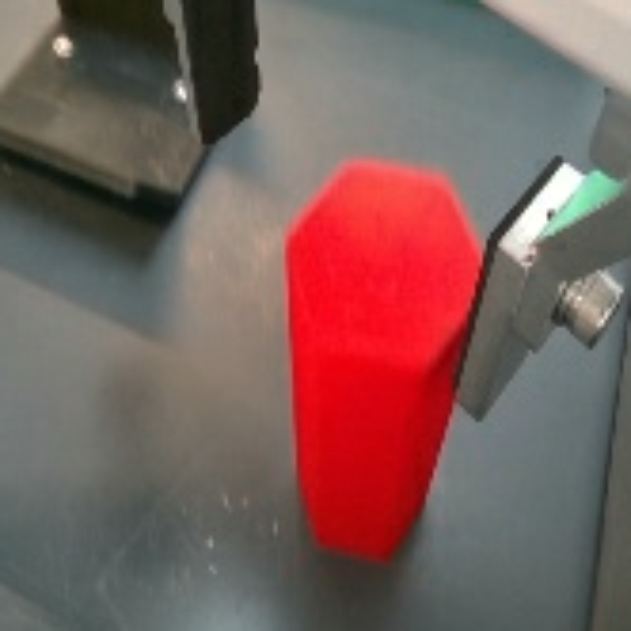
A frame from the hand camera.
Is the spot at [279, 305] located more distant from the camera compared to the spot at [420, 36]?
no

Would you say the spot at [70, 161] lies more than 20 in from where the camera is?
no

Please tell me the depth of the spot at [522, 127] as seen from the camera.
about 12.3 in

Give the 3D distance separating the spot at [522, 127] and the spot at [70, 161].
about 8.8 in

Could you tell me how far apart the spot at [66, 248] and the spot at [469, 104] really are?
about 8.4 in

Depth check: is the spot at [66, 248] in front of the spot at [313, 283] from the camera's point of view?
no

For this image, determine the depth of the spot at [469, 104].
about 12.6 in

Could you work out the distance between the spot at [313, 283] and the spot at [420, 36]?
about 9.6 in

